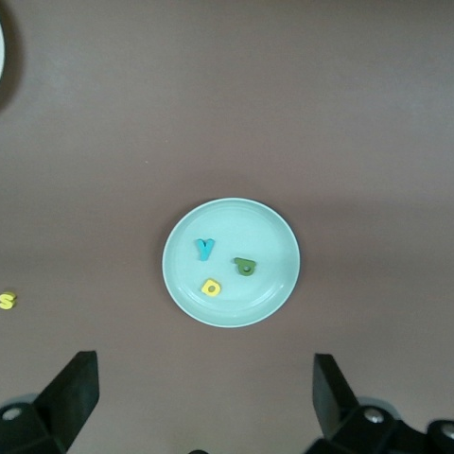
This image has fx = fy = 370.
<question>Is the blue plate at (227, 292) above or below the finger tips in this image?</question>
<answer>Above.</answer>
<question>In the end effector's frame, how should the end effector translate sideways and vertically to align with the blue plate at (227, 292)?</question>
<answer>1 cm right, 8 cm down.</answer>
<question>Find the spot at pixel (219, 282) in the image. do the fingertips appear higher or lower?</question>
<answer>Lower.</answer>
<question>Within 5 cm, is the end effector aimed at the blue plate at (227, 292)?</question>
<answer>Nope.</answer>
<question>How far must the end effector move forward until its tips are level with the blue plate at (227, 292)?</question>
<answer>39 cm.</answer>
